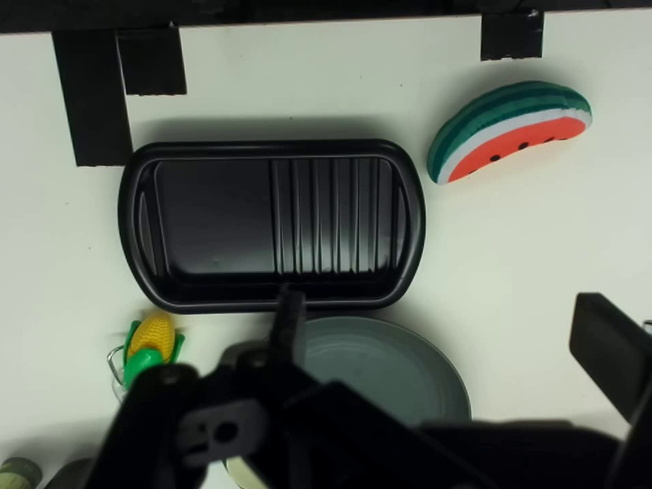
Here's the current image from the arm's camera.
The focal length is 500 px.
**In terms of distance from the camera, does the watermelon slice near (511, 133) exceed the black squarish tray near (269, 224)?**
no

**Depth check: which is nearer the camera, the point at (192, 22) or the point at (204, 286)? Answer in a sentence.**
The point at (192, 22) is in front.

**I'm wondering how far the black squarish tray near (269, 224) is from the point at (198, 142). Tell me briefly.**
roughly 92 mm

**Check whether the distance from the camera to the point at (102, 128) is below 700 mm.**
yes

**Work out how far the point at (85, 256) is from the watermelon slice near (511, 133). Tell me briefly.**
Somewhere around 383 mm.

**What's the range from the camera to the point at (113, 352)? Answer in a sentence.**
The depth is 496 mm.

